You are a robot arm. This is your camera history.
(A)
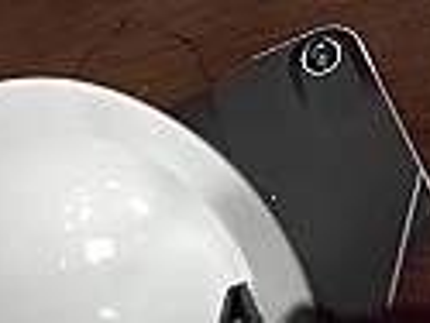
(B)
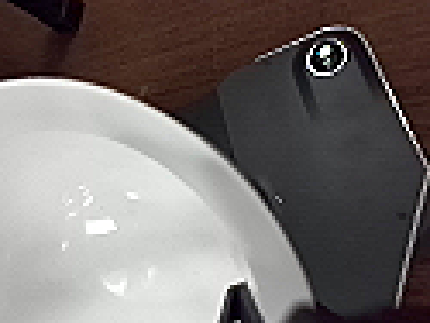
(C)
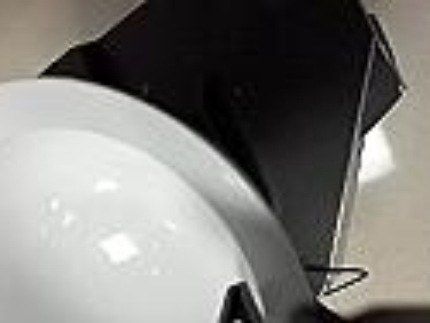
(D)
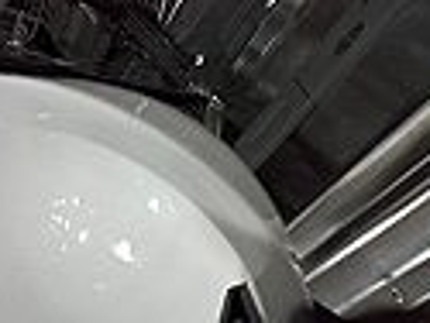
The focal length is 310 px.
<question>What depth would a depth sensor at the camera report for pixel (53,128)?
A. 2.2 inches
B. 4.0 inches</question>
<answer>B. 4.0 inches</answer>
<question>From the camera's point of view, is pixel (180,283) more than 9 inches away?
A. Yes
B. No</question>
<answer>B. No</answer>
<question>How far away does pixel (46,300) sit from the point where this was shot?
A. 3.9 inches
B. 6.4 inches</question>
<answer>B. 6.4 inches</answer>
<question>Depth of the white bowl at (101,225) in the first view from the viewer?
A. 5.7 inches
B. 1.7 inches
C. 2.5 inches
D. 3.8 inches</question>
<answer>A. 5.7 inches</answer>
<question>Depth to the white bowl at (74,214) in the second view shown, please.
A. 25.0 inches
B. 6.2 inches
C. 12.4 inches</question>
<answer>B. 6.2 inches</answer>
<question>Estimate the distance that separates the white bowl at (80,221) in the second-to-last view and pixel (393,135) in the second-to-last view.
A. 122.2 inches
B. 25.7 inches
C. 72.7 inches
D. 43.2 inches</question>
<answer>B. 25.7 inches</answer>
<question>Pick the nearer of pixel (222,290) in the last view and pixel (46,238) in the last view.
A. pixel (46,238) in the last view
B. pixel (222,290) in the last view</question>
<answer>B. pixel (222,290) in the last view</answer>
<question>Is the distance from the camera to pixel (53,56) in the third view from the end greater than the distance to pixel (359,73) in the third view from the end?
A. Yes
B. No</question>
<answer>A. Yes</answer>
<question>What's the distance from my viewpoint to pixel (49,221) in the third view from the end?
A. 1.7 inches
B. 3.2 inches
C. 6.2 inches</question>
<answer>C. 6.2 inches</answer>
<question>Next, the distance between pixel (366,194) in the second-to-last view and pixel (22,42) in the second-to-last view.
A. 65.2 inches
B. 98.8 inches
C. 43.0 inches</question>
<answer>C. 43.0 inches</answer>
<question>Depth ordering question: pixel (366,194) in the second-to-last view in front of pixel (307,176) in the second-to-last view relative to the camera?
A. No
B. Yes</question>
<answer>A. No</answer>
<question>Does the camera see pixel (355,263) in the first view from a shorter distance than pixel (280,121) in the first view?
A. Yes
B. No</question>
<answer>A. Yes</answer>
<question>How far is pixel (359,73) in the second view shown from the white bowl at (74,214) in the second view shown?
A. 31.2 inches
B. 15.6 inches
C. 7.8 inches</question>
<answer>B. 15.6 inches</answer>
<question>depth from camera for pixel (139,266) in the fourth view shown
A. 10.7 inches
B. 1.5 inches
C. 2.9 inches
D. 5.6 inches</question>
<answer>D. 5.6 inches</answer>
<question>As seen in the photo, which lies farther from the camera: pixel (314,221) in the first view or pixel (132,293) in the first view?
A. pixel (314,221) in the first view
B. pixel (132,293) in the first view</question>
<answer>A. pixel (314,221) in the first view</answer>
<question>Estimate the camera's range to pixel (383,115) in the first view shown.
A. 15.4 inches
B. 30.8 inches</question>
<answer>A. 15.4 inches</answer>
